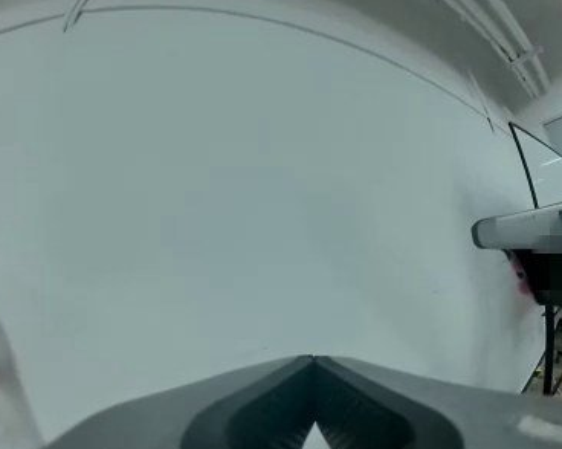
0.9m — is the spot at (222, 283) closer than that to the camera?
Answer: Yes.
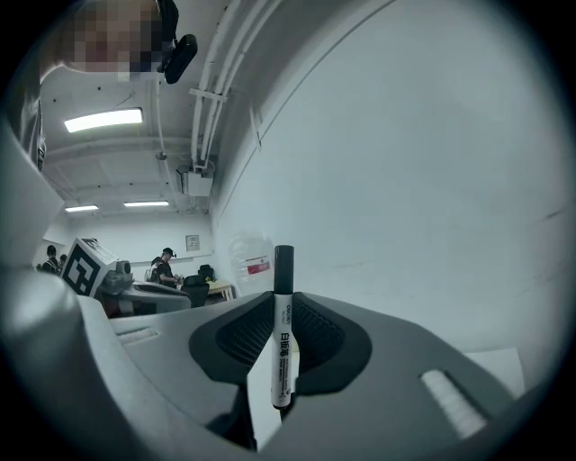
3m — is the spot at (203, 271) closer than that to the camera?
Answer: No.
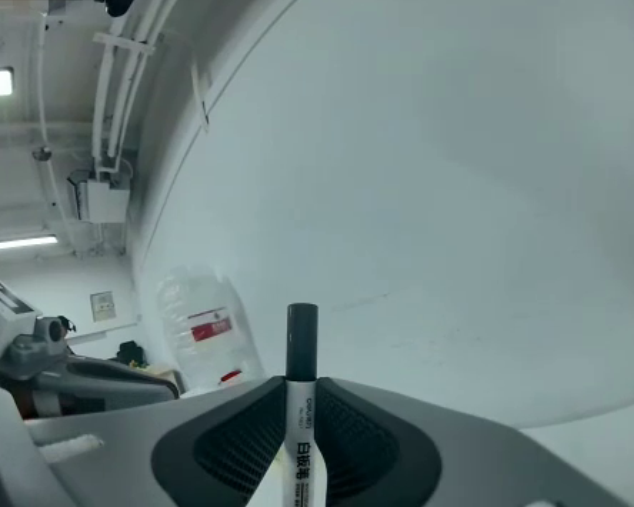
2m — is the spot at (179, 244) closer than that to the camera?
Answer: Yes.
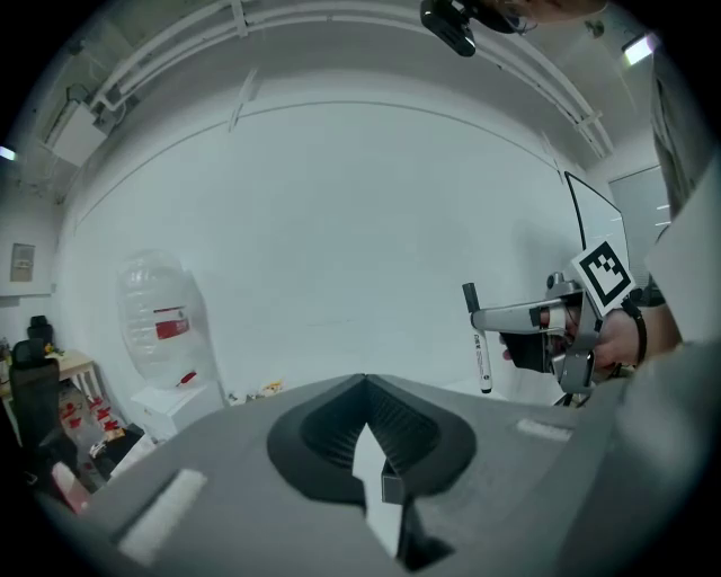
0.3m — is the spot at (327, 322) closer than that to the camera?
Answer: No.
